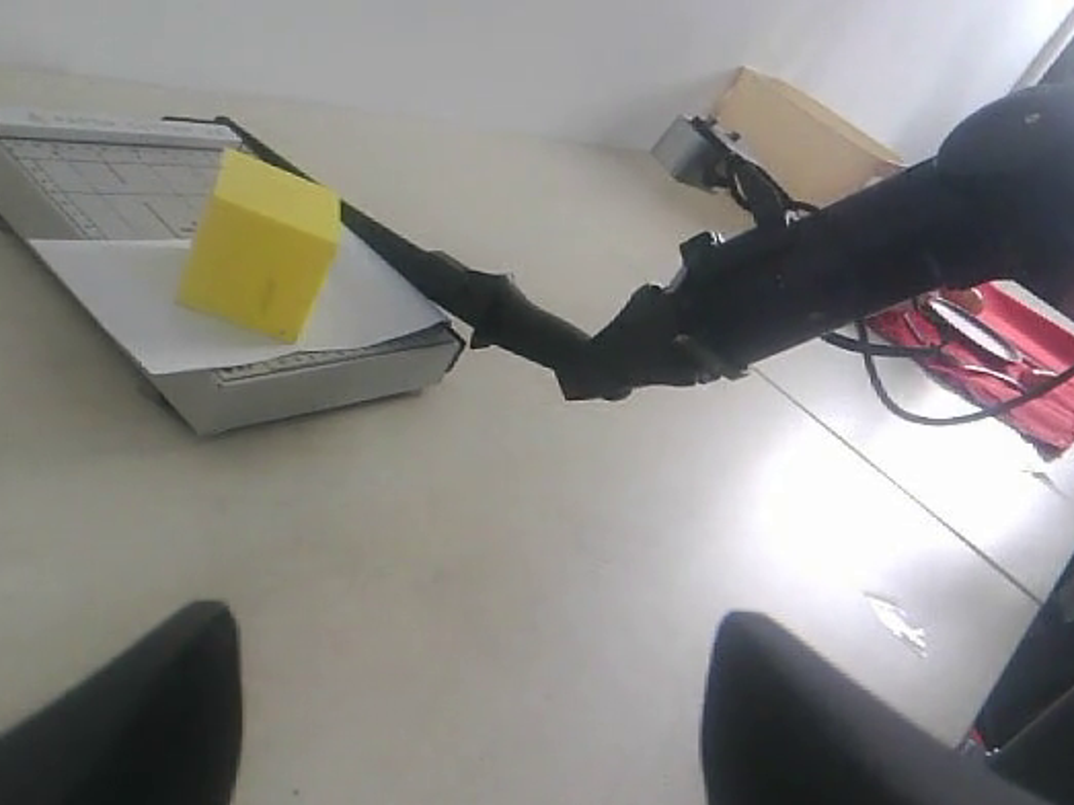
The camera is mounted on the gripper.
how far apart the bright yellow matte cube seen at [272, 224] and the paper seen at [120, 278]
A rough figure will do.

0.08 m

